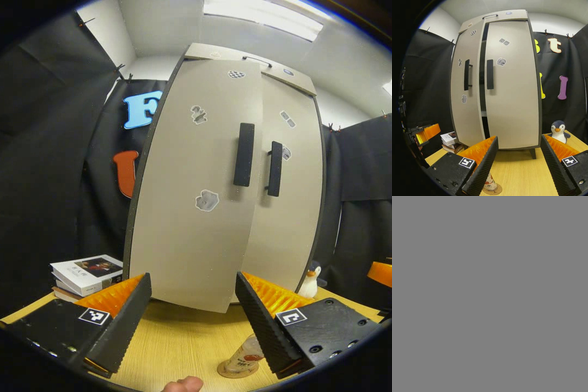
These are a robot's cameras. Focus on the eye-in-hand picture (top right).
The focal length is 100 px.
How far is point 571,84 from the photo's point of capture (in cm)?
72.4

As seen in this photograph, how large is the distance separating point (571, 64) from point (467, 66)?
108.3 centimetres

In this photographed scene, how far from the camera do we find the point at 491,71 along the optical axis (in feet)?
1.16

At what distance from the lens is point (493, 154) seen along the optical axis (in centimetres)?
11.1

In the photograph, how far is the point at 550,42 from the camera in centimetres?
75.0

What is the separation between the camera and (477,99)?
338mm

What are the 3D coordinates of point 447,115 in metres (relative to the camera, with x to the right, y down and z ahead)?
(-0.444, 0.184, 0.861)

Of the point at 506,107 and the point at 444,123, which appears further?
the point at 444,123

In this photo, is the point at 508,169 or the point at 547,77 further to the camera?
the point at 547,77

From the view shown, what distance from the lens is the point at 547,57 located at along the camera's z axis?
2.576ft

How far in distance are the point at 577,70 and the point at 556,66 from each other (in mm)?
292

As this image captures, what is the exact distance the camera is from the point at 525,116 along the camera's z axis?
1.107ft

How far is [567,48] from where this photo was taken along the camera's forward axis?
69.1cm

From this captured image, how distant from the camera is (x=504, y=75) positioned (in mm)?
349

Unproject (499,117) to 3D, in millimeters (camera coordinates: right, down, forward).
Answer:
(33, 85, 357)

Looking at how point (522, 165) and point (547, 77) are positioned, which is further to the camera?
point (547, 77)

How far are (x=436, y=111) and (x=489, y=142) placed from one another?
2.866ft

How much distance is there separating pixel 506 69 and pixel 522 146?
1.219ft

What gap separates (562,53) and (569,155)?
1.20m

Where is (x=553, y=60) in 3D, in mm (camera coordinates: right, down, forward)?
(628, -486, 768)

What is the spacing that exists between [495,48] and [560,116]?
96.5cm
